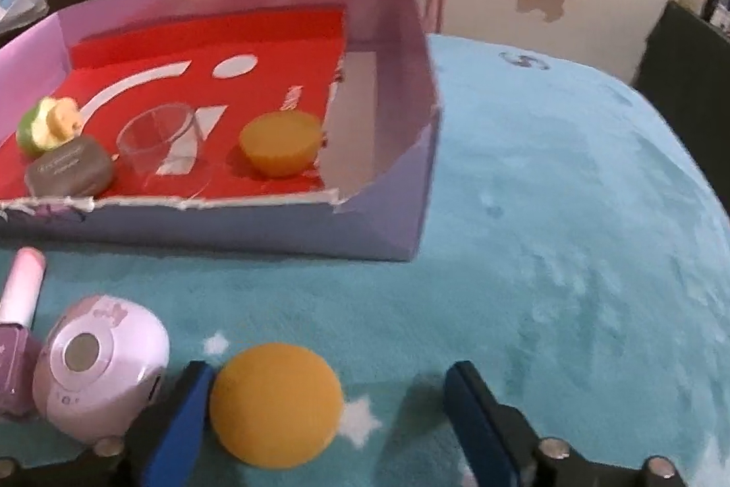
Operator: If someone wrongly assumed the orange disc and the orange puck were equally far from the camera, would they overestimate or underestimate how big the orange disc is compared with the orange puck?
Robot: overestimate
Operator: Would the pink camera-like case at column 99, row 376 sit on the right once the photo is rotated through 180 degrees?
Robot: yes
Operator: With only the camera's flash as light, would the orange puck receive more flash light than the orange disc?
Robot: no
